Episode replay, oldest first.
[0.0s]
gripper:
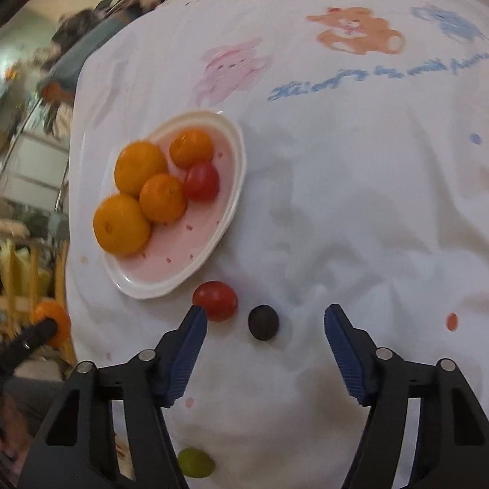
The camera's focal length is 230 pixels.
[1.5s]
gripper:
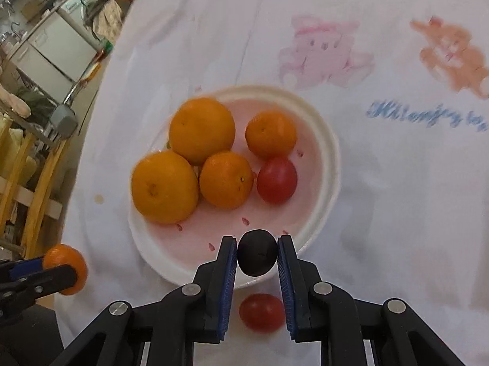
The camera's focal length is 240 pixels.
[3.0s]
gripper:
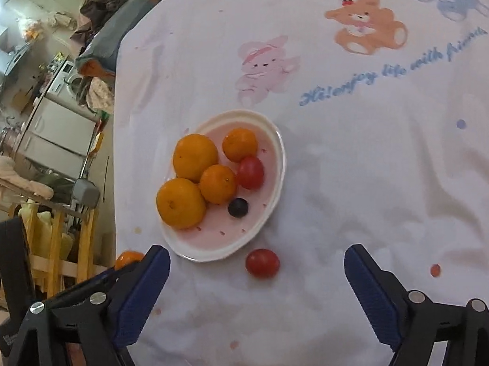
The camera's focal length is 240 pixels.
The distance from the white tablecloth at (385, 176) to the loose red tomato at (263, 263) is 13.8 centimetres.
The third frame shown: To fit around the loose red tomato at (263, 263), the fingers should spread 3.4 centimetres.
